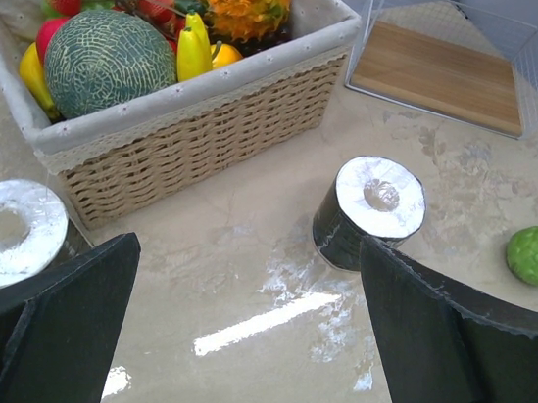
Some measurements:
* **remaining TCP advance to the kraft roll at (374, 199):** 16.7 centimeters.
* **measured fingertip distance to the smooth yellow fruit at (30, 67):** 40.2 centimeters.
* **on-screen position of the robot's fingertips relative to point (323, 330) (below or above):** Above.
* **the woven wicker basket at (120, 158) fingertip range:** 25.6 centimeters.
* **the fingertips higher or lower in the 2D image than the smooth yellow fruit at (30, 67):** Lower.
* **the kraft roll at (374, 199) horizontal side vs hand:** Right.
